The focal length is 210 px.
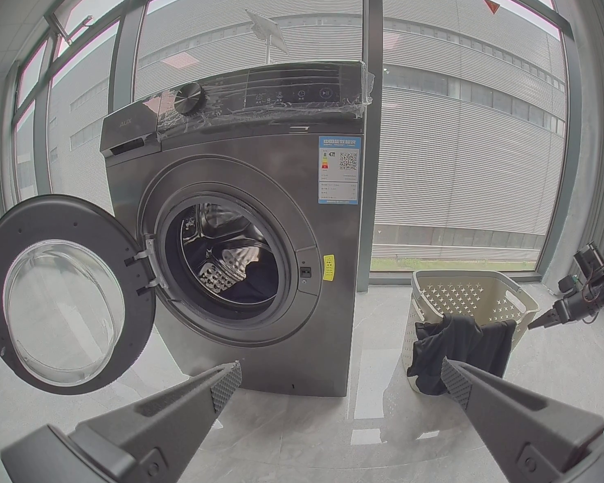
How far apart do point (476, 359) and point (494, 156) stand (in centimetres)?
116.0

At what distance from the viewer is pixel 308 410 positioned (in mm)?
534

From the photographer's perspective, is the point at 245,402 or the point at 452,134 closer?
the point at 245,402

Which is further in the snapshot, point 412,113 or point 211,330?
point 412,113

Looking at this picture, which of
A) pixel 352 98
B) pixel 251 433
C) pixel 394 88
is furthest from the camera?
pixel 394 88

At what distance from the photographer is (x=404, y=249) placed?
3.769 feet

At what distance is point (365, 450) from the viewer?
1.283 ft

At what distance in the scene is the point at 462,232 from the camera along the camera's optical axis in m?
1.060

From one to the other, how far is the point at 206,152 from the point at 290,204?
179 mm

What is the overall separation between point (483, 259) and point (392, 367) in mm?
1051

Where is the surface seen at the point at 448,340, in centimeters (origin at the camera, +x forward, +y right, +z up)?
(37.2, 32.2, -22.1)

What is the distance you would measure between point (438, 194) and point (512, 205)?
0.583 m

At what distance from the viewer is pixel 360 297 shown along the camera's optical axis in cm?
107.0

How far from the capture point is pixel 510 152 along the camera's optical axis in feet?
2.771

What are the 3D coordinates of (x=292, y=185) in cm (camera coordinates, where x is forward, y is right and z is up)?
(35.2, -1.6, 9.4)

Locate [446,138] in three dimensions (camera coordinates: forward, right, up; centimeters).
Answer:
(90.5, 74.0, 57.0)

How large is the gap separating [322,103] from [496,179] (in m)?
1.287

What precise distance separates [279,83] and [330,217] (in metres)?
0.236

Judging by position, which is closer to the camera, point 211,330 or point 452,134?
point 211,330

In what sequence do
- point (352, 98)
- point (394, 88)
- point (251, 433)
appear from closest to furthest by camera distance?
point (352, 98) < point (251, 433) < point (394, 88)

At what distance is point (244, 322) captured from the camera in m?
0.492

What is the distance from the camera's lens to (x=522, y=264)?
1055 millimetres

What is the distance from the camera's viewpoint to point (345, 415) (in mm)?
503
